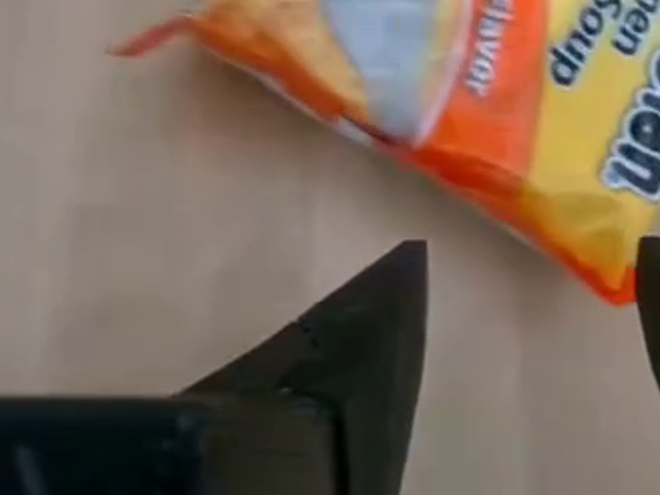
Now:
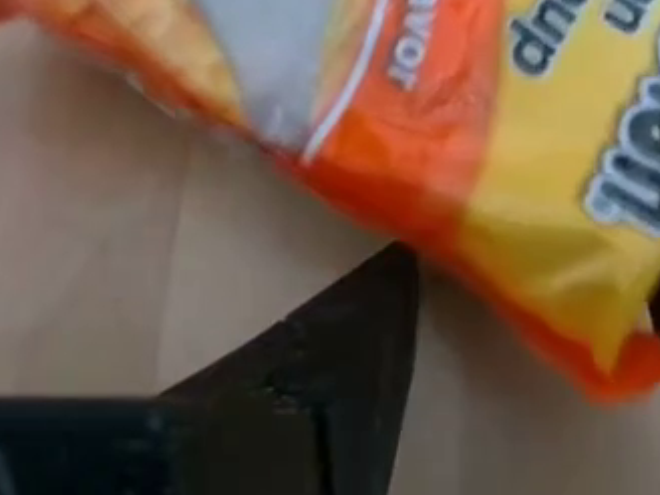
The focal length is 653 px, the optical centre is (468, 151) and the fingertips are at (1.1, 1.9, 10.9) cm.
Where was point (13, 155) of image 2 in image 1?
[181, 141]
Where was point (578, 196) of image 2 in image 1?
[597, 171]
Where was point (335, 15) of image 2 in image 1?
[429, 42]
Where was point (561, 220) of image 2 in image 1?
[586, 188]
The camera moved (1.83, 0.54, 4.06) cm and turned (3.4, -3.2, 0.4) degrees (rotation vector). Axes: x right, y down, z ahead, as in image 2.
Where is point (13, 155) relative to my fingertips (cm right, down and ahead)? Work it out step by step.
Match in image 1: (181, 141)
Lens distortion: small
With the camera's turn undone = (181, 141) rotated by (-3.4, 3.2, -0.4) degrees = (223, 181)
Parallax in x = 223 - 13 = 210 px
Pixels from centre = 223 - 468 = -245 px
Depth = (focal length * move right - pixels from centre * move ahead) / parallax = (653 * 1.83 - (-245) * 4.06) / 210 = (1194.99 - (-994.7)) / 210 = 2189.69 / 210 = 10.4 cm
Right of the camera = (x - centre x) * depth / focal length = (13 - 468) * 10.4 / 653 = -7.2 cm
Down from the camera = (y - centre y) * depth / focal length = (155 - 151) * 10.4 / 653 = 0.1 cm
From the fingertips = (right, down, depth) - fingertips = (-7.2, 0.1, 10.4) - (1.1, 1.9, 10.9) = (-8.3, -1.8, -0.5) cm
Between the fingers? no
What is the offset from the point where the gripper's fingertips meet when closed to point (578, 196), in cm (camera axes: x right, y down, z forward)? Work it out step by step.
Match in image 1: (597, 171)
Lens distortion: small
With the camera's turn undone = (597, 171) rotated by (-3.4, 3.2, -0.4) degrees = (636, 209)
Parallax in x = 636 - 578 = 58 px
Pixels from centre = 636 - 468 = 168 px
Depth = (focal length * move right - pixels from centre * move ahead) / parallax = (653 * 1.83 - 168 * 4.06) / 58 = (1194.99 - 682.08) / 58 = 512.91 / 58 = 8.8 cm
Right of the camera = (x - centre x) * depth / focal length = (578 - 468) * 8.8 / 653 = 1.5 cm
Down from the camera = (y - centre y) * depth / focal length = (196 - 151) * 8.8 / 653 = 0.6 cm
From the fingertips = (right, down, depth) - fingertips = (1.5, 0.6, 8.8) - (1.1, 1.9, 10.9) = (0.4, -1.3, -2.1) cm
Between the fingers? no
